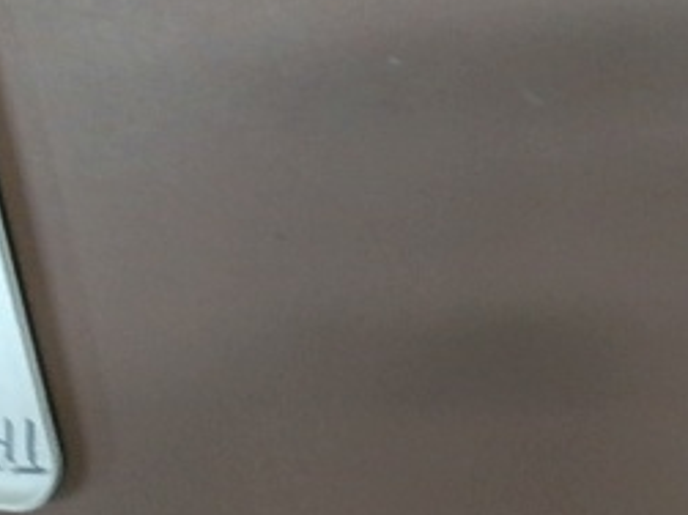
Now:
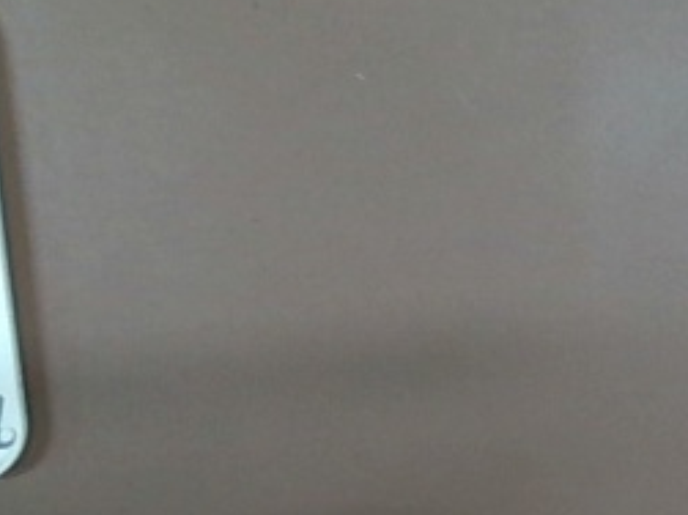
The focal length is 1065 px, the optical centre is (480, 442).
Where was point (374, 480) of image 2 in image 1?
out of view
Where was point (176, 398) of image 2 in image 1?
[212, 431]
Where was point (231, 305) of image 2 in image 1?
[262, 332]
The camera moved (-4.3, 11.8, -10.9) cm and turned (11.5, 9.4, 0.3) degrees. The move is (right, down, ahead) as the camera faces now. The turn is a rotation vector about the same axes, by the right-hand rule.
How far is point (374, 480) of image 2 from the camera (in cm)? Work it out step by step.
In image 1: out of view, so can't triangulate
Depth by eye ≈ 57.2 cm
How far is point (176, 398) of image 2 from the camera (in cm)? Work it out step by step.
In image 1: (212, 431)
Lens distortion: small
Without the rotation = (212, 431) rotated by (-11.5, -9.4, -0.3) degrees = (9, 655)
Shift in y = 655 − 398 = 257 px
Pixels from centre = 655 − 442 = 213 px
Depth = (focal length × move down − pixels from centre × move ahead) / shift = (1065 × 11.8 − 213 × (-10.9)) / 257 = (12567 − (-2321.7)) / 257 = 14888.7 / 257 = 57.9 cm
